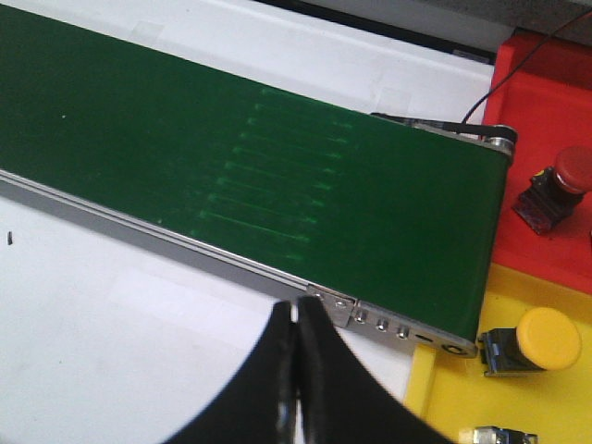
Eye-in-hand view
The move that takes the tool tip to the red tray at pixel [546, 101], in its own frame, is 24.7cm to the right, 1.5cm up and 35.7cm forward.
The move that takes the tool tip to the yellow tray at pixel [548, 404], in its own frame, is 18.1cm to the right, 17.4cm down and 15.8cm forward.
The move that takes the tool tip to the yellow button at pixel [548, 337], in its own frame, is 15.1cm to the right, 9.6cm down and 13.0cm forward.
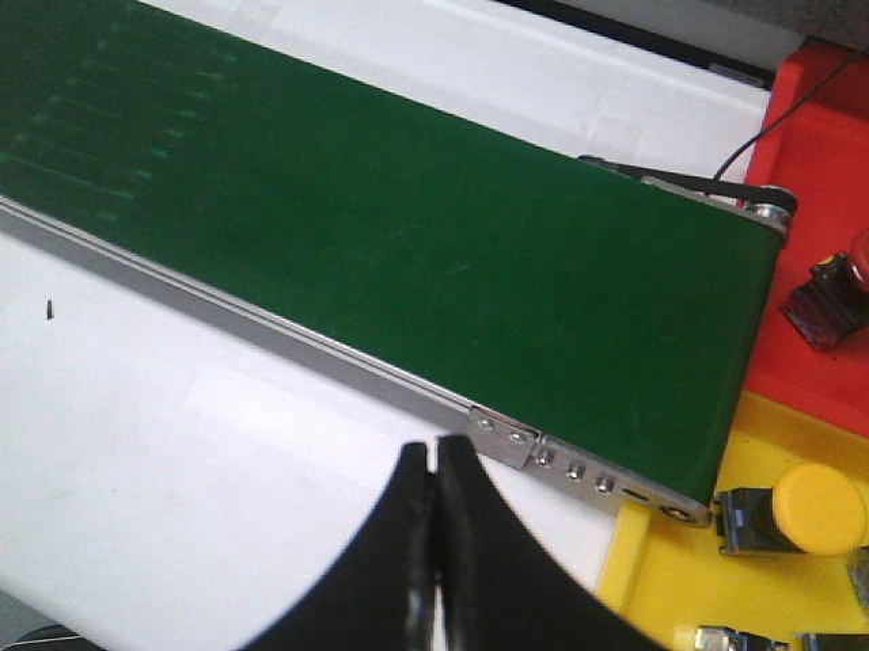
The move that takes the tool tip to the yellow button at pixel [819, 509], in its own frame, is 15.8cm to the right, 10.2cm down and 12.9cm forward.
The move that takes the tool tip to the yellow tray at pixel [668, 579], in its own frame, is 11.7cm to the right, 17.3cm down and 16.7cm forward.
